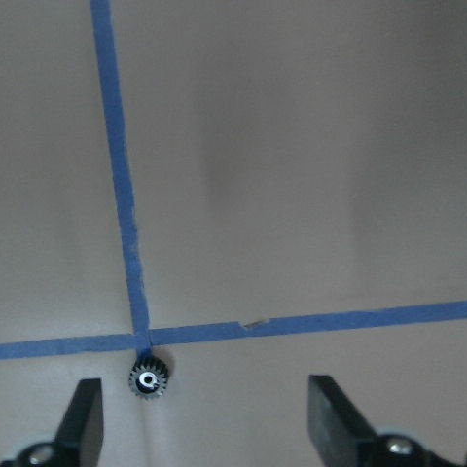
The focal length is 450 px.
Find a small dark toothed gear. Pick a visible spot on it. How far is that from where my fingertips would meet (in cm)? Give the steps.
Where the fingertips would meet: at (203, 396), depth ≈ 16.0 cm
Small dark toothed gear: at (150, 372), depth ≈ 25.4 cm
Forward = object depth - fingertip depth = 25.4 - 16.0 = 9.4 cm
Right of the fingertips ≈ -2.3 cm
Down from the fingertips ≈ 2.0 cm
Distance = √(forward² + right² + down²) = √(9.4² + (-2.3)² + 2.0²) = 9.9 cm
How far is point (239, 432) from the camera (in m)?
0.263
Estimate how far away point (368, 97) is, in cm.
22.4
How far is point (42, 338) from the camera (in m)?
0.263
